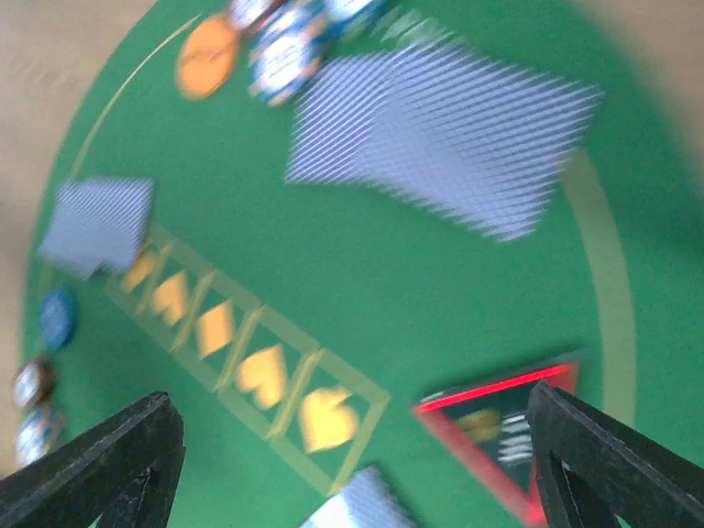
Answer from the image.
hand lateral shift for the chip at [59, 312]: 23.4 cm left
the orange disc at [209, 54] left or right of hand: Left
end effector to the chip at [59, 312] axial: 21.6 cm
sensor-to-orange disc at [209, 54] distance: 27.1 cm
